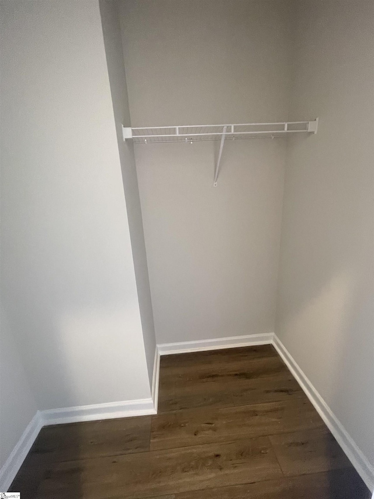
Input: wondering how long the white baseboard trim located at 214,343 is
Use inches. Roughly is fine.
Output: 34in
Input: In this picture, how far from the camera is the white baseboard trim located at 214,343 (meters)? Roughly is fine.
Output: 2.30m
